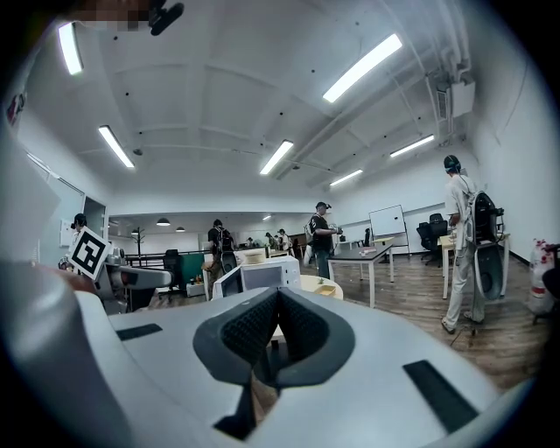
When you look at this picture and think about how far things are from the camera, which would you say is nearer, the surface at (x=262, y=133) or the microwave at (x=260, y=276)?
The microwave at (x=260, y=276)
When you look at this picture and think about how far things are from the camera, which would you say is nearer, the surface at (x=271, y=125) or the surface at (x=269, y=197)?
The surface at (x=271, y=125)
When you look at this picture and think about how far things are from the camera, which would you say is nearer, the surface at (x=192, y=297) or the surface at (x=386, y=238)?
The surface at (x=192, y=297)
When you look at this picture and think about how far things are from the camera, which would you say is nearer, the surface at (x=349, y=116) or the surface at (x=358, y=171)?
The surface at (x=349, y=116)
